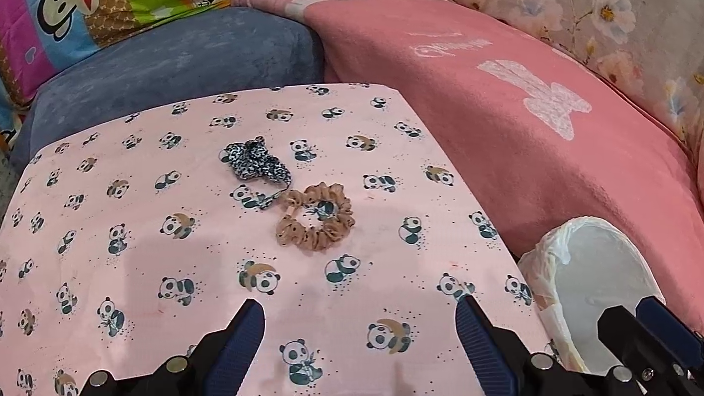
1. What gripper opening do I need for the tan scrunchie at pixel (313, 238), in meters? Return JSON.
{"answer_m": 0.070}
